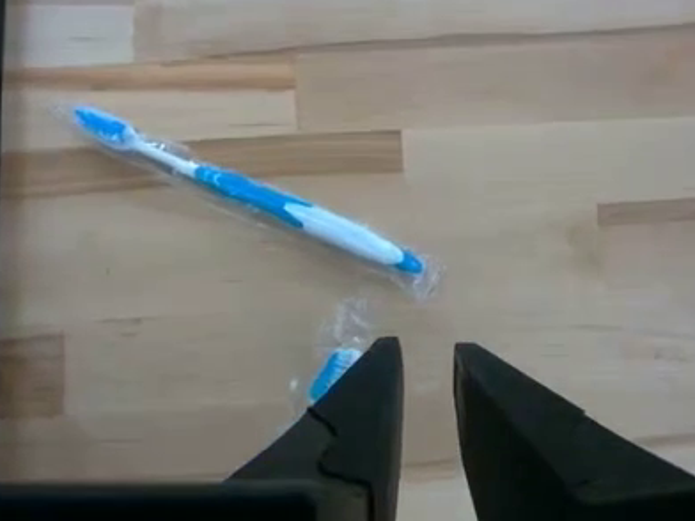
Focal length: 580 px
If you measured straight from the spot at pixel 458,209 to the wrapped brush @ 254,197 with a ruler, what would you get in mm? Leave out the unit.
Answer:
100
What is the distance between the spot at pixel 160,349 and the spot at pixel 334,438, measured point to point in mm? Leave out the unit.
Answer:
230
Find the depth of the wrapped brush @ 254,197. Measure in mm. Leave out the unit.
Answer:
279
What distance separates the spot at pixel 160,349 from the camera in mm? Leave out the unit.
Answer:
280
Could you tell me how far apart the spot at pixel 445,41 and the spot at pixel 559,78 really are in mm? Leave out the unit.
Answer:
62
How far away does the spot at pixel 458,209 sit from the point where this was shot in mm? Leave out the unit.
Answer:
285
